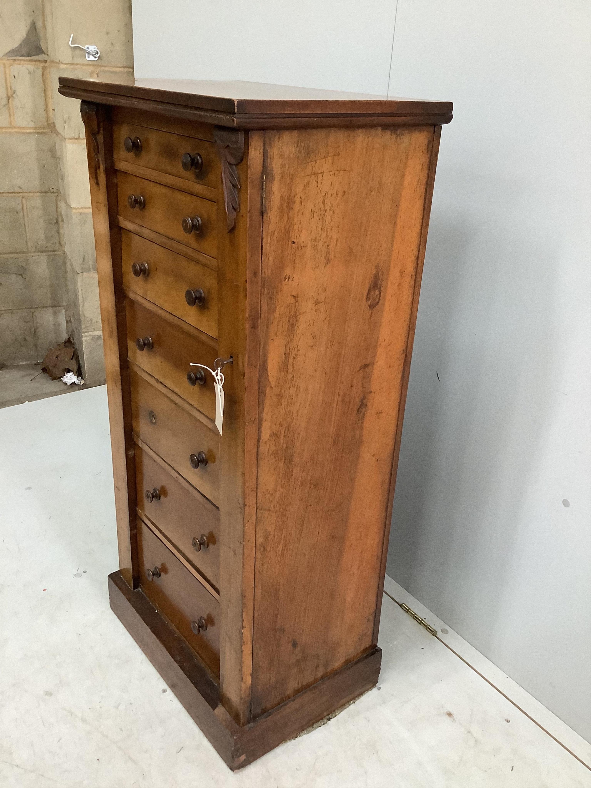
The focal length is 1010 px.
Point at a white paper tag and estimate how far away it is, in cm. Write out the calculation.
Position in the image: (217, 394)
Edge pixels: (208, 366), (220, 434)
Apparent size = √((220 − 208)² + (434 − 366)²) = 69 px
Actual size ≈ 10.5 cm
Distance = focal length × actual size ÷ apparent size = 1010 × 10.5 ÷ 69 = 153.7 cm
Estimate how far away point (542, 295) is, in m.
1.786
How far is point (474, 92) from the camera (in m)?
1.820
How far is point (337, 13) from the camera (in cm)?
206.2
